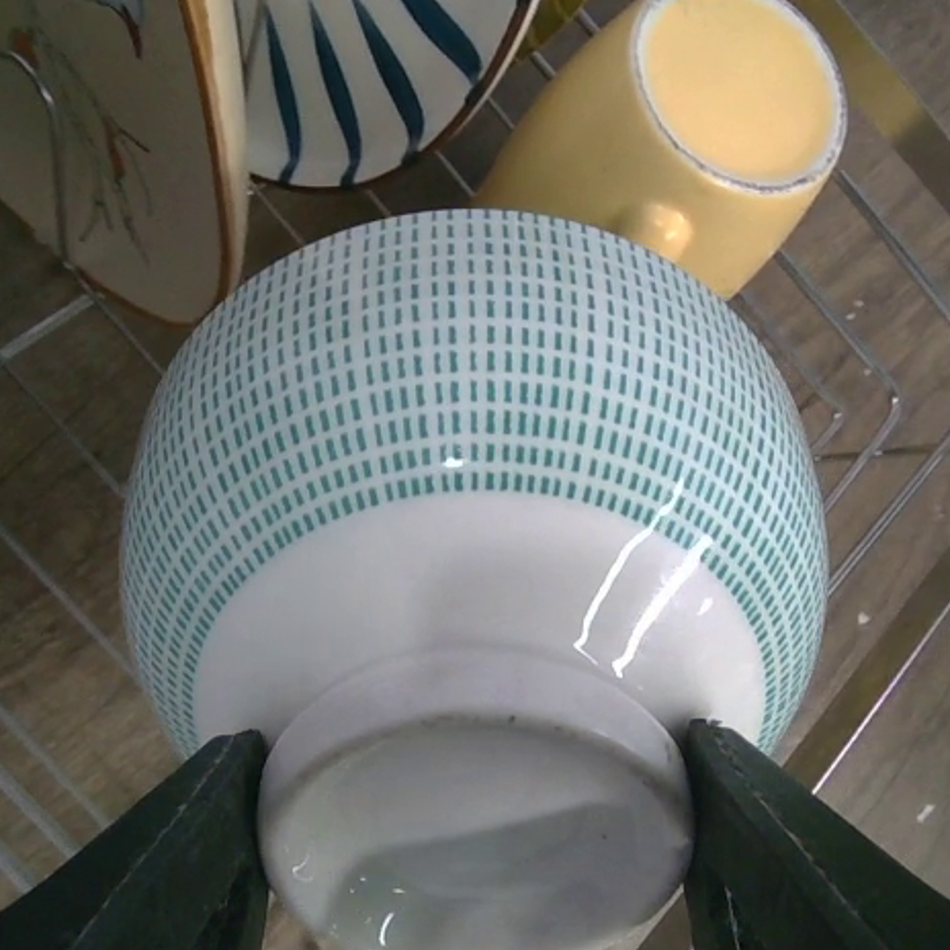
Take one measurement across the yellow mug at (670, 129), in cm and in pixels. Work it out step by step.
Actual span ≈ 6.6 cm
Opposite edges: (569, 62), (801, 216)
Span in pixels = √((801 - 569)² + (216 - 62)²) = 278 px
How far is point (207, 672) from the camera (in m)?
0.095
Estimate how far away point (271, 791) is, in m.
0.081
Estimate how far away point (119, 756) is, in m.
0.239
